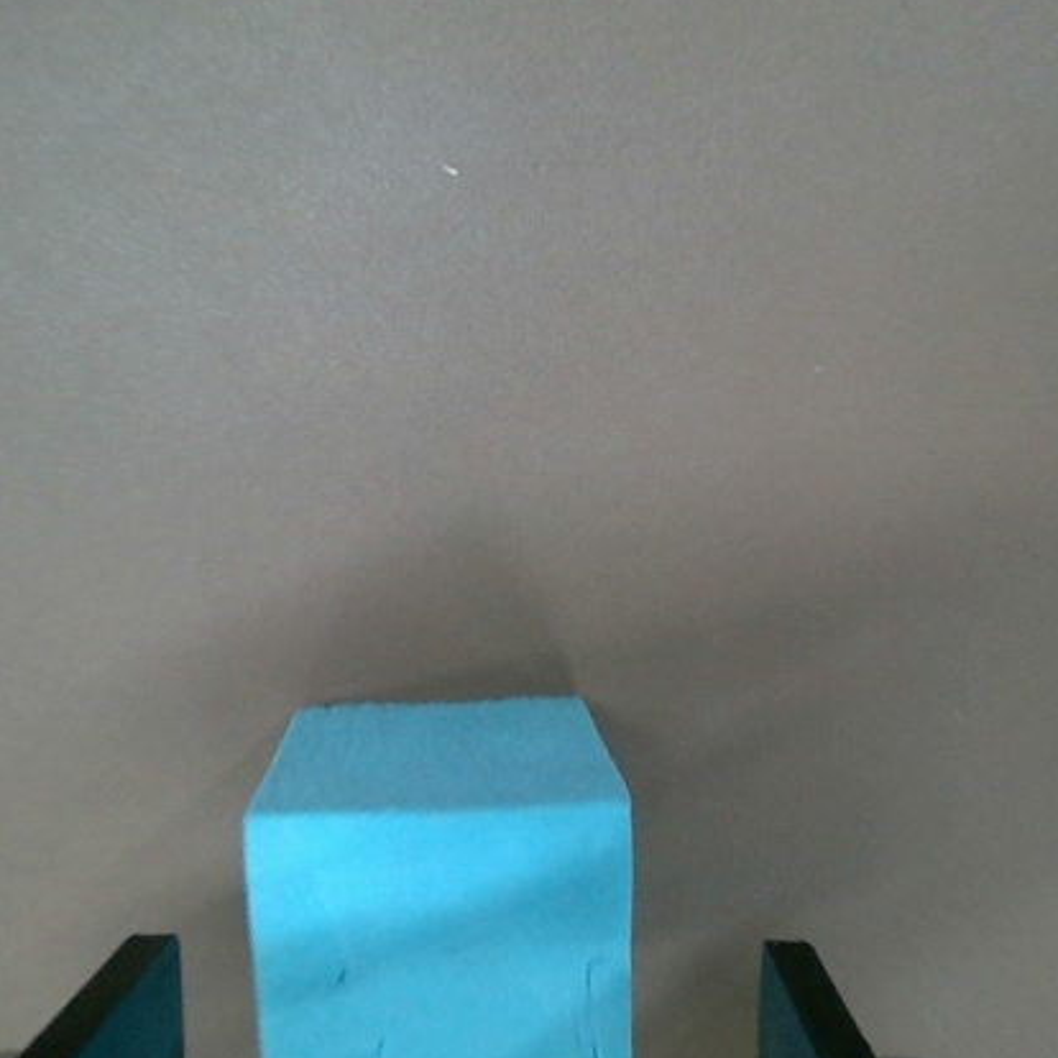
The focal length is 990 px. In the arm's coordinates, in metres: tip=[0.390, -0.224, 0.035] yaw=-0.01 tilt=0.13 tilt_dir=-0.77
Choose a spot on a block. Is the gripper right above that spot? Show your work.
Block: at (440, 962)
Where the gripper would land: (474, 962)
Error right in the image ≈ -0.005 m
Error up in the image ≈ 0.007 m
Image right, in the arm's axes = (cos(yaw), sin(yaw)) = (cos(-0.01), sin(-0.01)) = (1.000, -0.010)
Image up, in the arm's axes = (-sin(yaw), cos(yaw)) = (0.010, 1.000)
Move = error right · image right + error up · image up = -0.005 · (1.000, -0.010) + 0.007 · (0.010, 1.000) = (-0.005, 0.007) m
Goal = tip + move = (0.390, -0.224) + (-0.005, 0.007) = (0.385, -0.217) m
Length of the move = √((-0.005)² + 0.007²) = 0.009 m
Lined up (within 0.02 m)? 0.009 < 0.02, so yes
